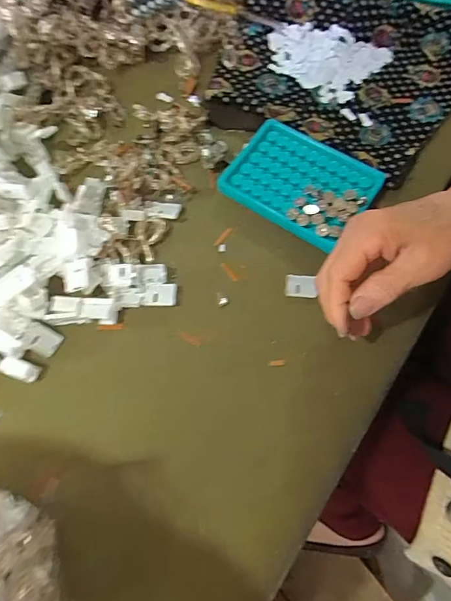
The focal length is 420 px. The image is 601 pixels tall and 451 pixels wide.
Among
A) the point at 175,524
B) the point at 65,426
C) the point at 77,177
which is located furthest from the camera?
the point at 77,177

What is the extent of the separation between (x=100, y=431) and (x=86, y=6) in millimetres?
453

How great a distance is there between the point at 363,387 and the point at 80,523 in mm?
239

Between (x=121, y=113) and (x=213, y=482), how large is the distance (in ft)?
1.239

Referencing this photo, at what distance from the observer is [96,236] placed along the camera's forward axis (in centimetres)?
38.3

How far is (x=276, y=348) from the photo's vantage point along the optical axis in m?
0.351

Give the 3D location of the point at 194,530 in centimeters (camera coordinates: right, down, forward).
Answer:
(-2.2, 16.6, 30.9)

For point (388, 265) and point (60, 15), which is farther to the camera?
point (60, 15)

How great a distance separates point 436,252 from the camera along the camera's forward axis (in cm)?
26.1

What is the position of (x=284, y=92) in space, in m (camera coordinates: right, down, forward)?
(0.065, -0.228, 0.443)

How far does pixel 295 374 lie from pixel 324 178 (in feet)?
0.618

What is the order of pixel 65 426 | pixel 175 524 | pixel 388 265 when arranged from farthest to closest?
pixel 65 426 > pixel 175 524 > pixel 388 265

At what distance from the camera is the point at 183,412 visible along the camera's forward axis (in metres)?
0.339

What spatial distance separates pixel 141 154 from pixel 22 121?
0.425ft

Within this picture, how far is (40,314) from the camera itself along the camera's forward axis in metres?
0.364

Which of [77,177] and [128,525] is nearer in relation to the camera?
[128,525]

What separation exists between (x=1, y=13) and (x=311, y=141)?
35.1 cm

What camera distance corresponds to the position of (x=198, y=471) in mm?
322

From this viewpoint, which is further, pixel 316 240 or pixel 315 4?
pixel 315 4

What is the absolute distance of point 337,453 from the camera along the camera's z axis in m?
0.317

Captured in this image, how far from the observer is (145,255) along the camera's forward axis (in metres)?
0.390

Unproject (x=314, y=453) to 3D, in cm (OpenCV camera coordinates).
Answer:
(6.9, 11.6, 31.8)

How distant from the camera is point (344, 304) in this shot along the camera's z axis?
0.283 m
